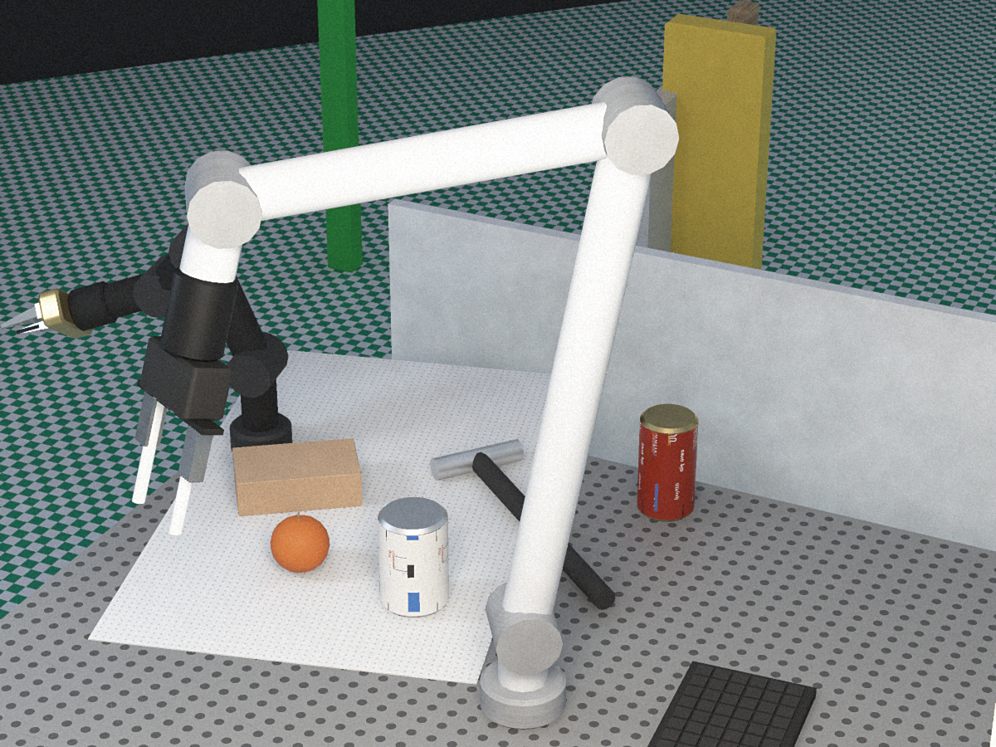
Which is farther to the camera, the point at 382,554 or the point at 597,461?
the point at 597,461

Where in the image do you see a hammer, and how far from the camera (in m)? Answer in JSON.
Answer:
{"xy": [514, 500], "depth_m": 2.516}

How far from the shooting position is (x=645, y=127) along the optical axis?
1902 millimetres

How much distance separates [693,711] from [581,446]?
1.035 feet

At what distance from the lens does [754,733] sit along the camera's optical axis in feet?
7.040

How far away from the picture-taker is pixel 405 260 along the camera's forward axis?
304.3 cm

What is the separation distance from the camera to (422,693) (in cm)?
223.2

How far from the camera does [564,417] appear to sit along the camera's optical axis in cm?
204.0

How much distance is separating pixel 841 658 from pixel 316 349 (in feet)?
7.089

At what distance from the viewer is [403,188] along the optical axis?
194.1 centimetres

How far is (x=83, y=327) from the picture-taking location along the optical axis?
8.726 ft

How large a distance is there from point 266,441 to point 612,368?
559 mm

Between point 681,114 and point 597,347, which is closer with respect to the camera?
point 597,347

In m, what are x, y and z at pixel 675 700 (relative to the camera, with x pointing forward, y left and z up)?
(2.198, -0.176, -0.325)

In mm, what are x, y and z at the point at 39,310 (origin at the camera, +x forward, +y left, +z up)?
(2631, 547, 76)

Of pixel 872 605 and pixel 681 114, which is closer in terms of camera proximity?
pixel 872 605

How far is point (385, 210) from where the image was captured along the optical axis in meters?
4.895

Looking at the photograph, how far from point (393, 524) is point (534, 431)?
1.439 ft
